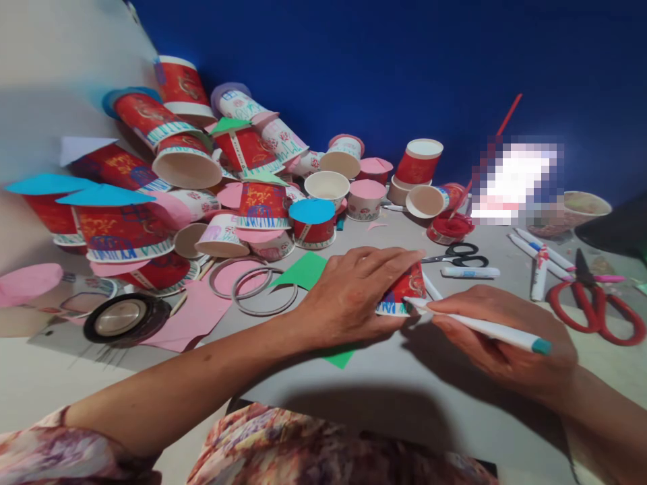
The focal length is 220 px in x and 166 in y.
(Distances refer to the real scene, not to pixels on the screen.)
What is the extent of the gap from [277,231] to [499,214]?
362mm

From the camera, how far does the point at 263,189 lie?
28.0cm

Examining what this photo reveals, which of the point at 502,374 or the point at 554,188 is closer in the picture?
the point at 502,374

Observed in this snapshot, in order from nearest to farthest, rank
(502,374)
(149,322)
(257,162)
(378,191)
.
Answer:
(502,374) < (149,322) < (257,162) < (378,191)

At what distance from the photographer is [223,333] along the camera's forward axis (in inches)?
10.60

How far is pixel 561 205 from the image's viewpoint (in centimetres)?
28.1

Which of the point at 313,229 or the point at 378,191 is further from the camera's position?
the point at 378,191

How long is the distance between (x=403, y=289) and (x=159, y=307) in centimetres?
29.5

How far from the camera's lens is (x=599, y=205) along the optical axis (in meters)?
0.291

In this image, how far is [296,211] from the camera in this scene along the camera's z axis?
0.994ft

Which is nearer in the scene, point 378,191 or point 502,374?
point 502,374

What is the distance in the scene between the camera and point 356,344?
258 millimetres

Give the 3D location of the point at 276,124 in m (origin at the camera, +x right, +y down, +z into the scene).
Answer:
(-0.066, -0.228, 0.323)

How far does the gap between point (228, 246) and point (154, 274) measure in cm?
11.1

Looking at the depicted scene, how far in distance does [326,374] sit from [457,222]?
0.341 meters

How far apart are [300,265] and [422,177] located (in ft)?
0.899

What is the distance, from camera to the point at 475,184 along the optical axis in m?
0.361

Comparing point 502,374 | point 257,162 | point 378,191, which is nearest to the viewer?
point 502,374

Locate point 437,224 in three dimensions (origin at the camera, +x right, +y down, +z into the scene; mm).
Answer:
(190, -40, 339)

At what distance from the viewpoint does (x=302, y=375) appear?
238 millimetres

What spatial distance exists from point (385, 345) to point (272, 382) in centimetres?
13.5

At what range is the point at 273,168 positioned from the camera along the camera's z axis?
31.9cm

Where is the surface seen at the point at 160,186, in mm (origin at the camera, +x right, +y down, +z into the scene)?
(-217, -101, 314)
